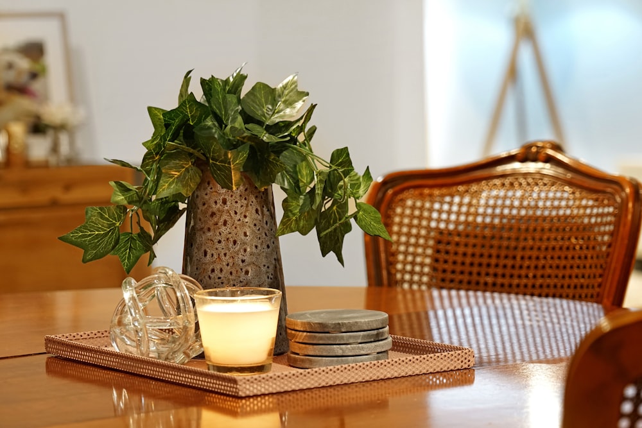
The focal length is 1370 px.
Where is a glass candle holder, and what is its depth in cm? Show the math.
Pixel: (238, 328)
Edge pixels: (235, 287), (242, 374)
Size in the image = sqrt((242 - 235)**2 + (374 - 287)**2) = 87 px
True size ~ 8.1 cm
Distance = focal length * true size / size in the image = 1370 * 8.1 / 87 = 127.6 cm
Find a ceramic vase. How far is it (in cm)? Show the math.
Pixel: (234, 241)
Edge pixels: (201, 167), (287, 350)
Size in the image = sqrt((287 - 201)**2 + (350 - 167)**2) = 202 px
True size ~ 20.6 cm
Distance = focal length * true size / size in the image = 1370 * 20.6 / 202 = 139.7 cm
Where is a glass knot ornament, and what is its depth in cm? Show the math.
Pixel: (158, 317)
Edge pixels: (150, 357), (167, 268)
Size in the image = sqrt((167 - 150)**2 + (357 - 268)**2) = 91 px
True size ~ 8.8 cm
Distance = focal length * true size / size in the image = 1370 * 8.8 / 91 = 132.5 cm
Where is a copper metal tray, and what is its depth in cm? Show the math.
Pixel: (275, 378)
Edge pixels: (47, 350), (471, 366)
Size in the image = sqrt((471 - 47)**2 + (366 - 350)**2) = 424 px
True size ~ 40.3 cm
Distance = focal length * true size / size in the image = 1370 * 40.3 / 424 = 130.2 cm
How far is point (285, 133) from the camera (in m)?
1.375
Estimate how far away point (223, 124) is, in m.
1.368
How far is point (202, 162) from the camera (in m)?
1.385
